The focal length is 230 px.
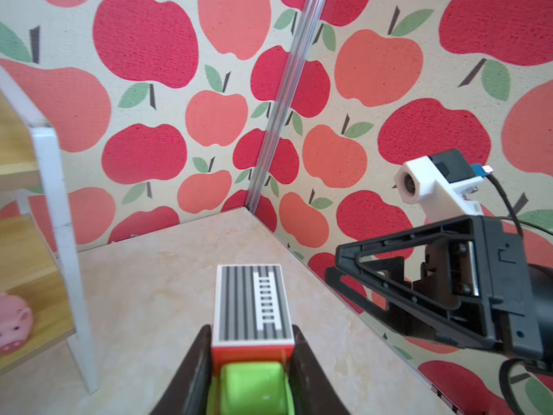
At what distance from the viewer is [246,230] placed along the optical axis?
705 millimetres

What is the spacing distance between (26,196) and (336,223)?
638 mm

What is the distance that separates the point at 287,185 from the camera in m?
0.74

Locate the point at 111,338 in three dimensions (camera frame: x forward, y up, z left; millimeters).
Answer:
(360, -204, 274)

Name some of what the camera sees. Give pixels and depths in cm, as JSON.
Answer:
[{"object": "toy truck", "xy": [253, 316], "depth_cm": 8.1}]

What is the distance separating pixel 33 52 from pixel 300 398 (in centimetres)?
48.5

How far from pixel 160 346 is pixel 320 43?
0.72 metres

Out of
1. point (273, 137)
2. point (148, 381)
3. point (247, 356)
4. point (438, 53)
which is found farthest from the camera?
point (273, 137)

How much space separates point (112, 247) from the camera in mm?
487

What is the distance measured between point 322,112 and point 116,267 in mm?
601

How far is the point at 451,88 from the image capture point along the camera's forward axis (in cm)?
46.4

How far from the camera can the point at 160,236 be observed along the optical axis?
562mm

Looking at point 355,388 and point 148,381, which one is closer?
point 148,381

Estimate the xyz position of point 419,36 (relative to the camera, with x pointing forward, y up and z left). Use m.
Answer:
(0.477, 0.309, -0.273)

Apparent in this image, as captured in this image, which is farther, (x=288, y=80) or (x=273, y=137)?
(x=273, y=137)

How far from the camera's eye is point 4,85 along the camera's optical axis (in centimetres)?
14.9

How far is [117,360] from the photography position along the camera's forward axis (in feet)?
1.13

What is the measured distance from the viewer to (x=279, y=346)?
76 mm
